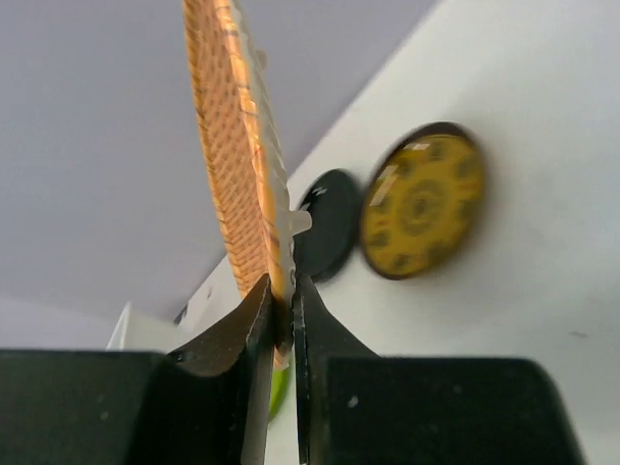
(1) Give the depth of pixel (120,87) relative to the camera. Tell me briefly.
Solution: About 20.8 inches from the camera.
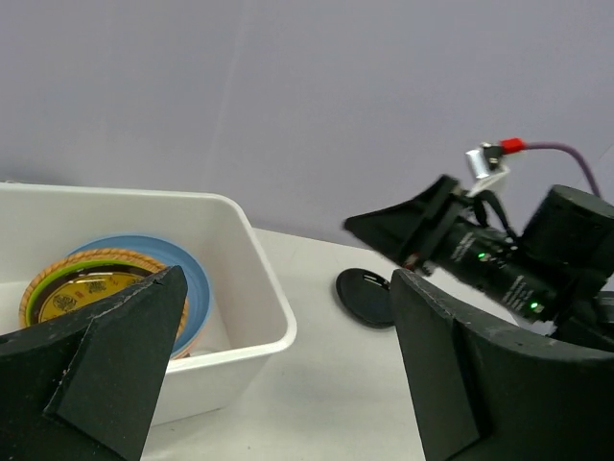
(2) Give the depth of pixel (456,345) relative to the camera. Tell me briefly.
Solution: About 3.4 inches from the camera.
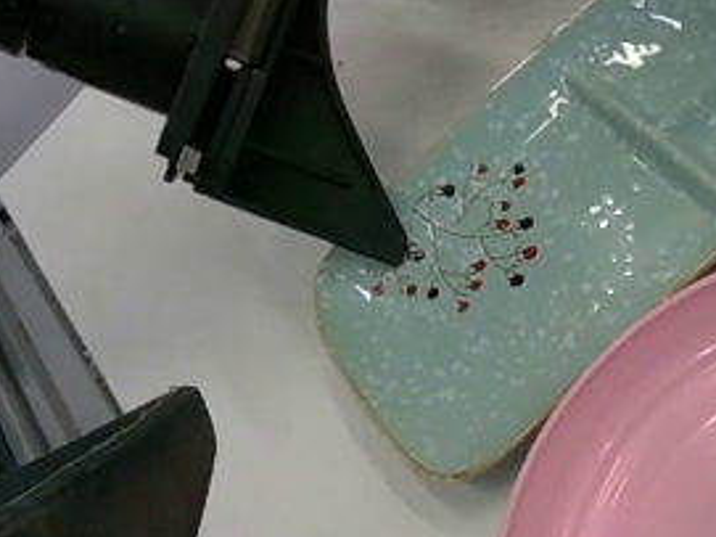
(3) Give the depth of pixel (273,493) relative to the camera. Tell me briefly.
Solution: About 17.0 inches from the camera.
